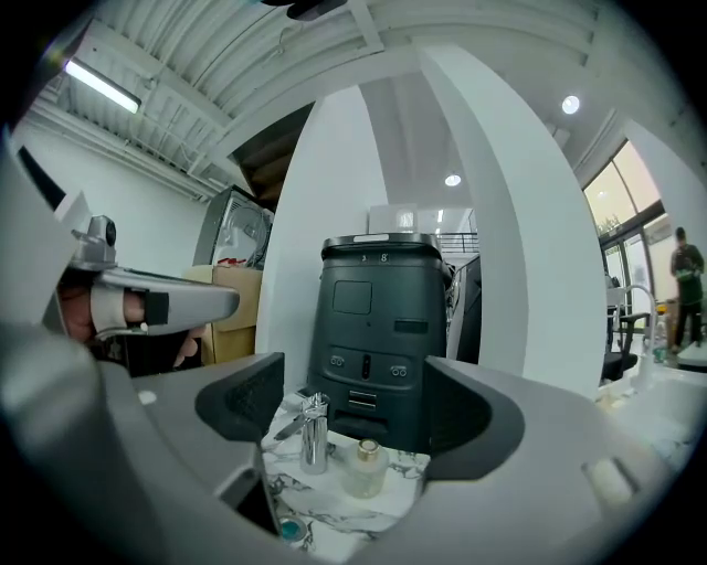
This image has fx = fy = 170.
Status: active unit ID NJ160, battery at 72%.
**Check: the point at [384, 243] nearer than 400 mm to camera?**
no

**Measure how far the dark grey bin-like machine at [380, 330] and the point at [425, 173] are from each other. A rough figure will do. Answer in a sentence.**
The estimated distance from the point at [425, 173] to the dark grey bin-like machine at [380, 330] is 5452 mm.

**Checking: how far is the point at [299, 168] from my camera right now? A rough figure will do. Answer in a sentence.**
Looking through the camera, the point at [299, 168] is about 793 mm away.

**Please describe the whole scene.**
A pair of grey gripper jaws with dark pads reaches over a white marbled surface holding a chrome faucet and a small pale container with a gold-coloured top. Behind it stands a dark grey machine beside white pillars, with cardboard boxes to the left. A person stands near tall windows on the far right, and part of a hand shows on the left.

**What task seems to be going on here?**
Possibly handling items on a marbled counter

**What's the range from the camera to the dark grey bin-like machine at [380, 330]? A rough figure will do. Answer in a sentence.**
The estimated depth of the dark grey bin-like machine at [380, 330] from the camera is 568 mm.

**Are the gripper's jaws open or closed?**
Open

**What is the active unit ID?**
The active unit ID is NJ160.

